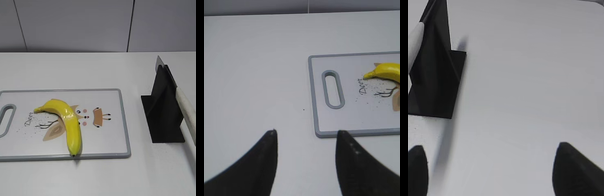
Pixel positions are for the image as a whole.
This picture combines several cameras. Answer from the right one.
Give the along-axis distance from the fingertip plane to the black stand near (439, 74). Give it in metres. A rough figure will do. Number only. 0.30
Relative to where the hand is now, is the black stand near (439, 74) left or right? left
